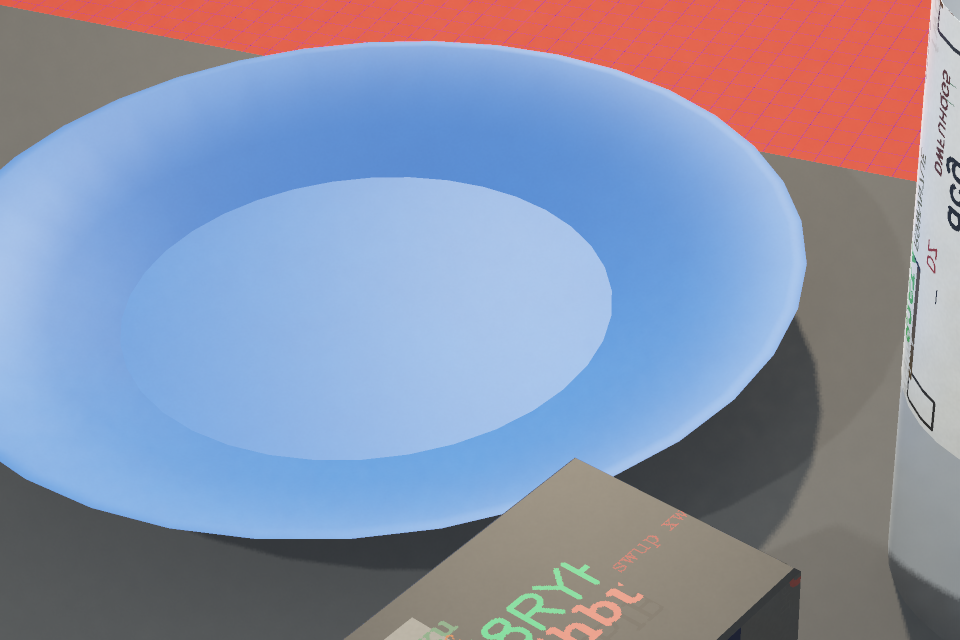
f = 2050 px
distance from the plate @ column 379, row 287 to the surface at column 64, row 315 is roughly 6.8 centimetres
Of the surface at column 208, row 54 and the plate @ column 379, row 287, the one with the larger depth is the surface at column 208, row 54.
The straight-line distance between the surface at column 114, row 423 and the surface at column 436, row 171 is 11.6 centimetres.
